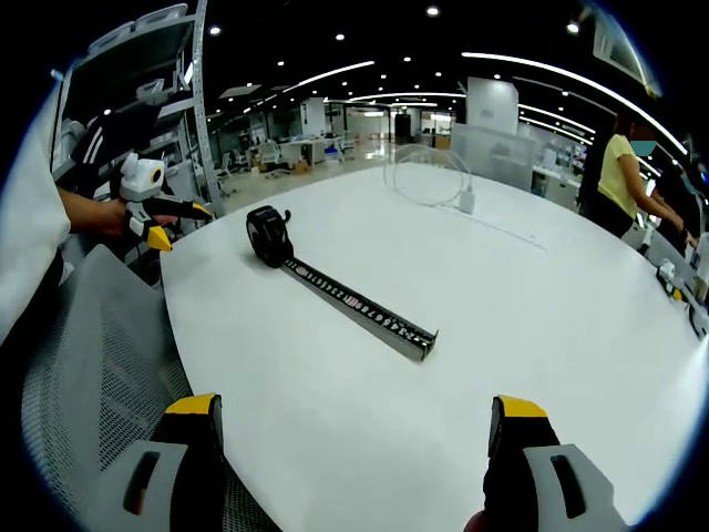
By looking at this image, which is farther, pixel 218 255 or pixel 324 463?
pixel 218 255

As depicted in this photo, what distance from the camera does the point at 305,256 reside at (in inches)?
14.10

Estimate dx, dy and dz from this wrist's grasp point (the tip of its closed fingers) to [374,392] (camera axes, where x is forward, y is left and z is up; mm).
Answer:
(58, -10, -32)

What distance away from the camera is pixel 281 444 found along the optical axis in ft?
0.48

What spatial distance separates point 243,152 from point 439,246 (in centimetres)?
589.8

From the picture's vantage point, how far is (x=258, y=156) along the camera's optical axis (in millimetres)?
4309

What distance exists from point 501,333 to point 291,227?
40.5cm

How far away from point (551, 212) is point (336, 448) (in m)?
0.81

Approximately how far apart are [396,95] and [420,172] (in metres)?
5.93

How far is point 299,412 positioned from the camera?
6.68 inches

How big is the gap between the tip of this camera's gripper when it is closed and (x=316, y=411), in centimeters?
7.4

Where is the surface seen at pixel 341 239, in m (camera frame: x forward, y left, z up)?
(0.393, 0.028, 0.073)

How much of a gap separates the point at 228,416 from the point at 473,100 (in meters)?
5.59

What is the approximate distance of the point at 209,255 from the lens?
0.40m

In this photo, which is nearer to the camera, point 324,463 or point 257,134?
point 324,463

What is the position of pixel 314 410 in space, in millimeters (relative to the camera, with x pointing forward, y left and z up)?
(172, 36, -106)

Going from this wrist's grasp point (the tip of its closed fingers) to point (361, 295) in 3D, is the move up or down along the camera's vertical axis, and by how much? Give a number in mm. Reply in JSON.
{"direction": "up", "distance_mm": 47}

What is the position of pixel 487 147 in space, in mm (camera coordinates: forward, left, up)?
(907, -656, 680)

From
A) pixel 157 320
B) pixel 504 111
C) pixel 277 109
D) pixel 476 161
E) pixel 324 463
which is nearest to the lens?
pixel 324 463

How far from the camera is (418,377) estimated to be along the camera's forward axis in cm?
19.2

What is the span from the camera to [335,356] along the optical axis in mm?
215

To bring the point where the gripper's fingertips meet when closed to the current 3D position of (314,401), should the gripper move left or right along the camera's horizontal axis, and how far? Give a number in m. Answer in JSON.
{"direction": "left", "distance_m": 0.041}

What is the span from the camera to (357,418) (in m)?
0.17

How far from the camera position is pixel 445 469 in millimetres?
124

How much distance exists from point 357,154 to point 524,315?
4992mm

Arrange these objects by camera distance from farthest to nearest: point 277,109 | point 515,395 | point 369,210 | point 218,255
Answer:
point 277,109 > point 369,210 > point 218,255 > point 515,395
